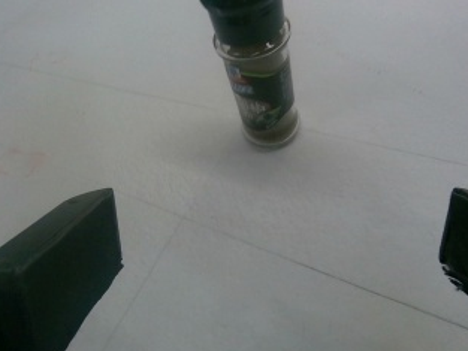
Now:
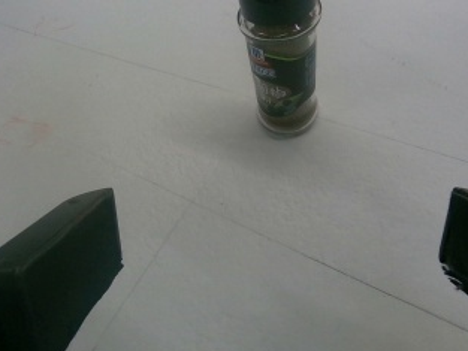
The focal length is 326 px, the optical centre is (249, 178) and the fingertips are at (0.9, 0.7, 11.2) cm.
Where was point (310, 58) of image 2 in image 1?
[284, 73]
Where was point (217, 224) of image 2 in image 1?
[208, 237]
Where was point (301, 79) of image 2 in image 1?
[278, 94]
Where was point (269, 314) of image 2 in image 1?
[262, 321]
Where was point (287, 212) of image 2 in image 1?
[275, 221]
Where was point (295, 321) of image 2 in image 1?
[287, 327]
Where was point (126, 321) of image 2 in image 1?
[124, 338]
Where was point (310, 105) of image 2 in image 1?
[291, 117]
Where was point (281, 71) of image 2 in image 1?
[257, 87]
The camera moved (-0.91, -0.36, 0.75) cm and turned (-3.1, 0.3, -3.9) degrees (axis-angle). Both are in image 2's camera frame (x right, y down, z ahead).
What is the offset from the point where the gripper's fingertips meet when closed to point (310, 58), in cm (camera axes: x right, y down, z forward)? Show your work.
In image 1: (284, 73)
Lens distortion: small
Without the rotation = (284, 73) rotated by (3.1, -0.3, 3.9) degrees = (291, 56)
Disparity in x = 291 − 310 = -19 px
Pixels from centre = 291 − 249 = 42 px
Depth = (focal length × move right − pixels from centre × move ahead) / disparity = (326 × (-0.91) − 42 × 0.75) / (-19) = (-296.66 − 31.5) / (-19) = -328.16 / (-19) = 17.3 cm
Right of the camera = (x − centre x) × depth / focal length = (310 − 249) × 17.3 / 326 = 3.2 cm
Down from the camera = (y − centre y) × depth / focal length = (58 − 178) × 17.3 / 326 = -6.4 cm
From the fingertips = (right, down, depth) − fingertips = (3.2, -6.4, 17.3) − (0.9, 0.7, 11.2) = (2.3, -7.1, 6.1) cm
Between the fingers? no
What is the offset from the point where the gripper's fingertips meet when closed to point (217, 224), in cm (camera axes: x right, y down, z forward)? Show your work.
In image 1: (208, 237)
Lens distortion: small
Without the rotation = (208, 237) rotated by (3.1, -0.3, 3.9) degrees = (203, 216)
Disparity in x = 203 − 217 = -14 px
Pixels from centre = 203 − 249 = -46 px
Depth = (focal length × move right − pixels from centre × move ahead) / disparity = (326 × (-0.91) − (-46) × 0.75) / (-14) = (-296.66 − (-34.5)) / (-14) = -262.16 / (-14) = 18.7 cm
Right of the camera = (x − centre x) × depth / focal length = (217 − 249) × 18.7 / 326 = -1.8 cm
Down from the camera = (y − centre y) × depth / focal length = (224 − 178) × 18.7 / 326 = 2.6 cm
From the fingertips = (right, down, depth) − fingertips = (-1.8, 2.6, 18.7) − (0.9, 0.7, 11.2) = (-2.7, 1.9, 7.5) cm
Between the fingers? no
